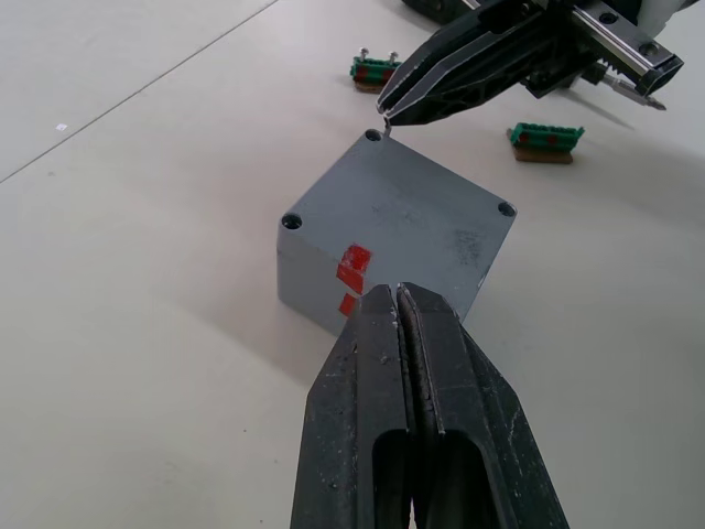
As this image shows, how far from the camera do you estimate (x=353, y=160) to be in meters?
0.186

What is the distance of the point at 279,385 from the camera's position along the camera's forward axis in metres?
0.185

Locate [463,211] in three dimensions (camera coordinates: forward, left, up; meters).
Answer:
(0.182, -0.046, 0.022)

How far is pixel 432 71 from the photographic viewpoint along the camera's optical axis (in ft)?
0.561

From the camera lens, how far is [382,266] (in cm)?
16.0

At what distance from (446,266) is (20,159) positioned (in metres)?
0.229

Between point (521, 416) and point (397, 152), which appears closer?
point (521, 416)

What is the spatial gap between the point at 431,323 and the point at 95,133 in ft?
0.818

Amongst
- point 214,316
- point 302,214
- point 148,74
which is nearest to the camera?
point 302,214

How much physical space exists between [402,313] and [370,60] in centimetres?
26.6

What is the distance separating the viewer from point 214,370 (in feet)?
0.602

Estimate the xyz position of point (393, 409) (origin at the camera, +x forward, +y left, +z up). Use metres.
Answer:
(0.060, -0.006, -0.020)

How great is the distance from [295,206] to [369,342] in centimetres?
10.7

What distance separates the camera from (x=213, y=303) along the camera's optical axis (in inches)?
7.87

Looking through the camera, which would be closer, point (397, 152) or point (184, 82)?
point (397, 152)

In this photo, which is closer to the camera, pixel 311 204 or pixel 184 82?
pixel 311 204

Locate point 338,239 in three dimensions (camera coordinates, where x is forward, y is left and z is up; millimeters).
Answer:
(163, 6, 9)

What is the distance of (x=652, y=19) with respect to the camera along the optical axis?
0.169 meters

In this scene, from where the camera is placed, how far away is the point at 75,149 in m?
0.236

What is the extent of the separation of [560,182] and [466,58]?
16.1 centimetres

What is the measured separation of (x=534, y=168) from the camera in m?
0.295

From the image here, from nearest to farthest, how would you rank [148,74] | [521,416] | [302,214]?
[521,416] < [302,214] < [148,74]

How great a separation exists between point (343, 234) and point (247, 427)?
0.087 metres
